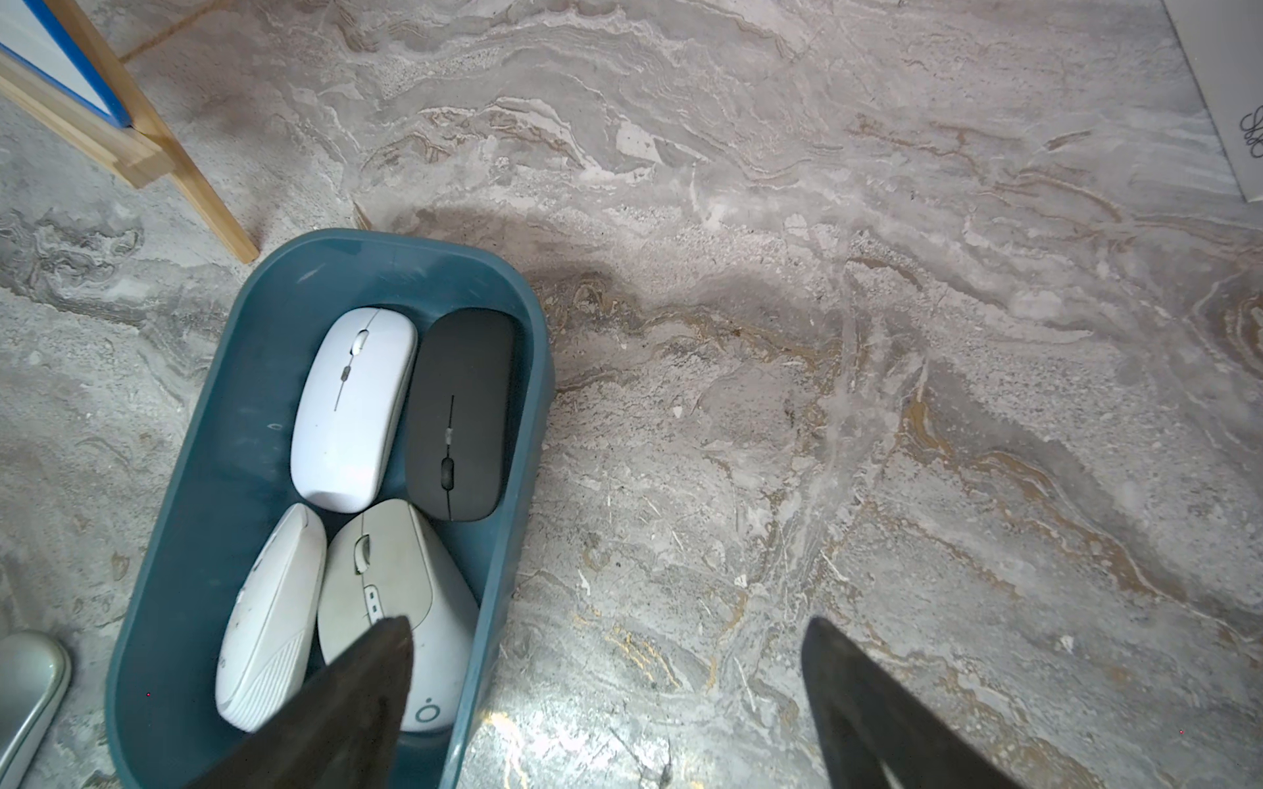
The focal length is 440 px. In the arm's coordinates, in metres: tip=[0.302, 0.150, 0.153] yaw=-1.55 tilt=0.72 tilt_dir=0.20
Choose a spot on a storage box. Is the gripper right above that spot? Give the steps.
Storage box: at (226, 424)
Spot straight below the gripper: (653, 561)
Error right in the picture ≈ -0.207 m
Error up in the picture ≈ 0.062 m
Picture right, in the arm's axes = (cos(yaw), sin(yaw)) = (cos(-1.55), sin(-1.55)) = (0.021, -1.000)
Picture up, in the arm's axes = (-sin(yaw), cos(yaw)) = (1.000, 0.021)
Move = error right × picture right + error up × picture up = -0.207 × (0.021, -1.000) + 0.062 × (1.000, 0.021) = (0.058, 0.208) m
New position = tip + move = (0.302, 0.150) + (0.058, 0.208) = (0.360, 0.358) m
Distance to move = √(0.058² + 0.208²) = 0.216 m
Lined up (within 0.02 m)? 0.216 ≥ 0.02, so no
